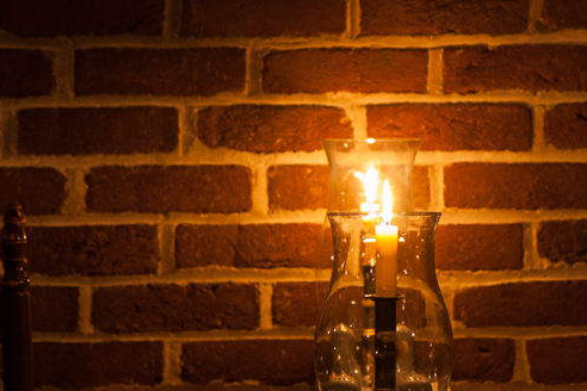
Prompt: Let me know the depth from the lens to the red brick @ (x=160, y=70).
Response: 204 cm

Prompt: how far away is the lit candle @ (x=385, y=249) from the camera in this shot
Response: 150 cm

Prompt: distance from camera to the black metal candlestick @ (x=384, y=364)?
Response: 150 cm

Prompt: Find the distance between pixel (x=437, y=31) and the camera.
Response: 206 cm

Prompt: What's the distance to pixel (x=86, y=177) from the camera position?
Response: 205 cm

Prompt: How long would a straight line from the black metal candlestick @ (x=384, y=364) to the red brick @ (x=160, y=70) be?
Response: 70 cm

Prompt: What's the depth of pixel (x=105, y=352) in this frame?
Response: 208 cm

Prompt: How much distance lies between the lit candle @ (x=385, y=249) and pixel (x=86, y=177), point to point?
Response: 67 cm

